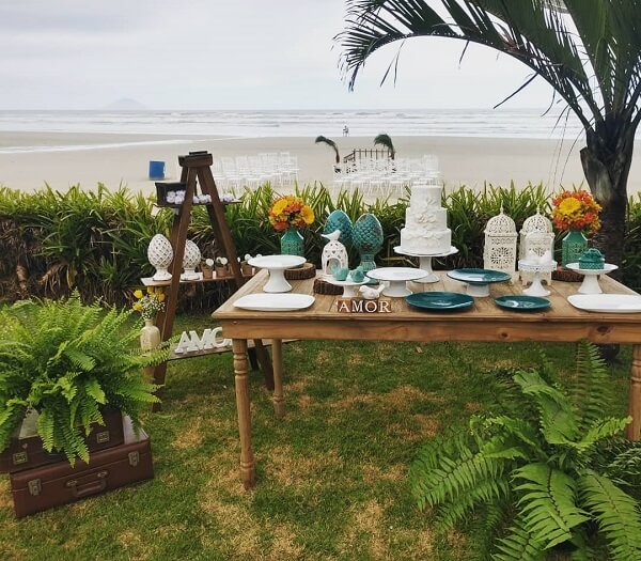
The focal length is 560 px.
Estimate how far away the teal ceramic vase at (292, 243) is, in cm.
318.9
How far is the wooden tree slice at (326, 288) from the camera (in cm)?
287.3
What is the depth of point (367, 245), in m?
3.035
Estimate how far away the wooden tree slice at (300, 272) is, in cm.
319.1
